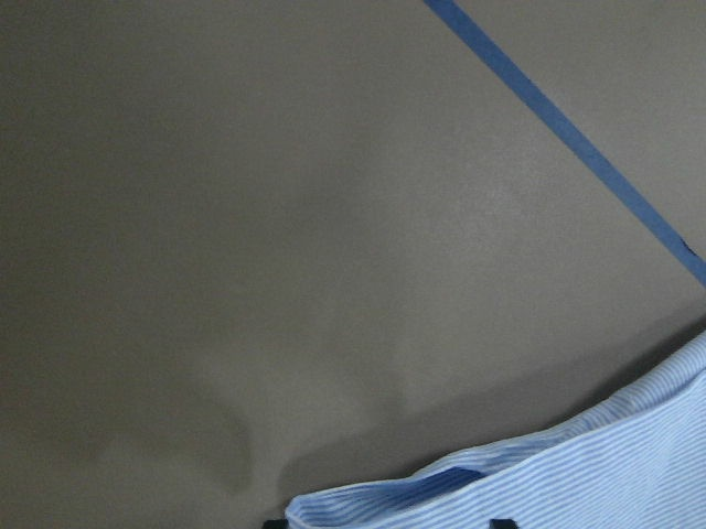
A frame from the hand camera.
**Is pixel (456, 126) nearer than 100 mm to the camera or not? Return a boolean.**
False

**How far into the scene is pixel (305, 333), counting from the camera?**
Approximately 178 mm.

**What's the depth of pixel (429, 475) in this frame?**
Approximately 182 mm.

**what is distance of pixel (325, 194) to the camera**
Approximately 181 mm.

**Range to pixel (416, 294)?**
Approximately 193 mm.

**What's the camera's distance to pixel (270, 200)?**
Approximately 174 mm.

